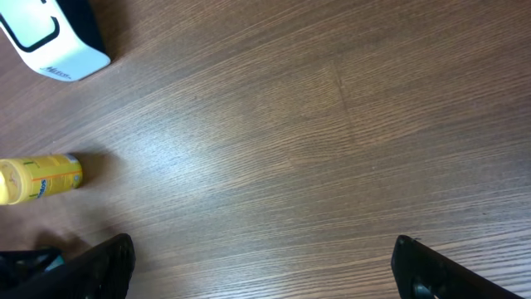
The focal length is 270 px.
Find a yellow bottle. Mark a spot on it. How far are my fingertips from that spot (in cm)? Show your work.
Where the fingertips would meet: pixel (262, 247), depth ≈ 9.5 cm
Yellow bottle: pixel (36, 177), depth ≈ 33.9 cm
Forward = object depth - fingertip depth = 33.9 - 9.5 = 24.4 cm
Right of the fingertips ≈ -28.8 cm
Down from the fingertips ≈ 0.1 cm
Straight-line distance = sqrt(forward^2 + right^2 + down^2) = sqrt(24.4^2 + (-28.8)^2 + 0.1^2) = 37.7 cm
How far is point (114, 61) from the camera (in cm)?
37.2
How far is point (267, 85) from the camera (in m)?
0.32
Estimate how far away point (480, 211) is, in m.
0.27
